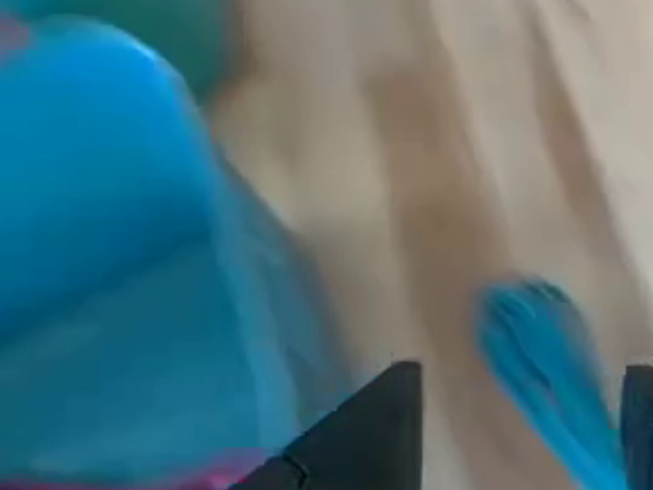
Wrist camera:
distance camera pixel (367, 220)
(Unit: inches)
12.4 in, roughly.

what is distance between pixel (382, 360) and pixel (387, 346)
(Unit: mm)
About 6 mm.

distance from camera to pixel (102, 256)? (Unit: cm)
32.5 cm, roughly.

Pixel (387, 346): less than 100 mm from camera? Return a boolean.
False

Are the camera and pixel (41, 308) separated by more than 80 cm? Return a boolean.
False

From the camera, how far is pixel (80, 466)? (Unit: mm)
It's about 322 mm away.

